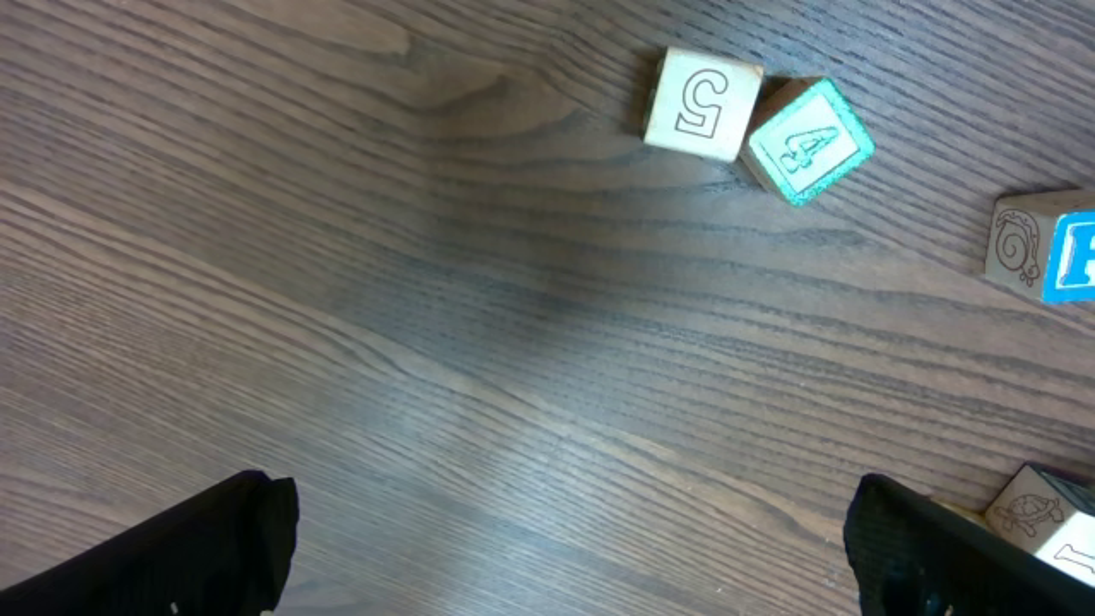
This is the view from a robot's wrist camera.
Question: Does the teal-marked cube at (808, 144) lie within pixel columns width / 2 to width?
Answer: Yes

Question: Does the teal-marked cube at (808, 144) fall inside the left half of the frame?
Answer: No

